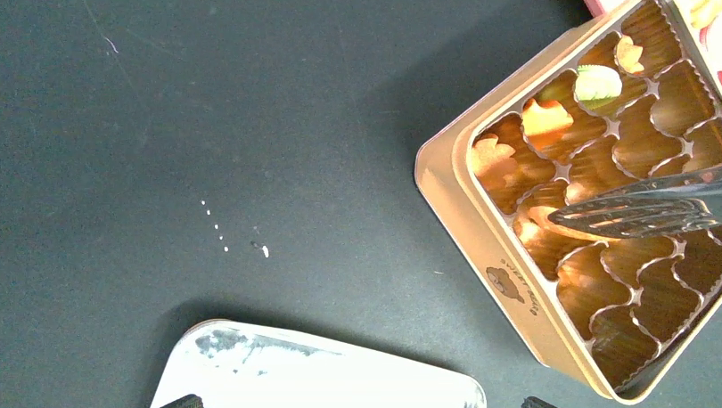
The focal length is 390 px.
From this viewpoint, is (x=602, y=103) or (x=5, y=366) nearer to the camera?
(x=5, y=366)

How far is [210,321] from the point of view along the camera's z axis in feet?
0.632

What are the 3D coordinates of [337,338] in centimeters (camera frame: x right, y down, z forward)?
(-1.3, 7.7, 22.0)

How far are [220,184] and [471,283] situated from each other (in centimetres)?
16.2

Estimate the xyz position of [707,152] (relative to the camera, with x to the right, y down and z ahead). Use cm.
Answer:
(22.9, -3.4, 25.3)

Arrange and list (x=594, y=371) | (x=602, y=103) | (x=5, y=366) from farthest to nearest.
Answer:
(x=602, y=103) → (x=594, y=371) → (x=5, y=366)

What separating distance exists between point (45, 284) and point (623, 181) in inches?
12.08

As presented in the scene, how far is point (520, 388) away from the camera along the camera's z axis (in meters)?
0.254

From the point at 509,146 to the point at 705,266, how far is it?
6.37 inches

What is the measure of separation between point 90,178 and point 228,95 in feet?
0.254

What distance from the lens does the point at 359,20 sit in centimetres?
22.7

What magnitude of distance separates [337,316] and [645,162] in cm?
21.1

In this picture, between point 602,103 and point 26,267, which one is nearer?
point 26,267

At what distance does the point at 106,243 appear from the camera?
0.187 metres

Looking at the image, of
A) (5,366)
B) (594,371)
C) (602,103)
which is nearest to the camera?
(5,366)

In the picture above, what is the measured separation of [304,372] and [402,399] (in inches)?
2.48

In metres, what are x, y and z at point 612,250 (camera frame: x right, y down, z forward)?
(0.164, 0.030, 0.249)

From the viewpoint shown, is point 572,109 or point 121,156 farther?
point 572,109

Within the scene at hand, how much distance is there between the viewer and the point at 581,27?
0.842 feet

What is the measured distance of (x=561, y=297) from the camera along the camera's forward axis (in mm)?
242

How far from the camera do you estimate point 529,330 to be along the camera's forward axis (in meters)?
0.240

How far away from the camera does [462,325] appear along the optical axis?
244 millimetres

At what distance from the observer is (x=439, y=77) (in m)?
0.242
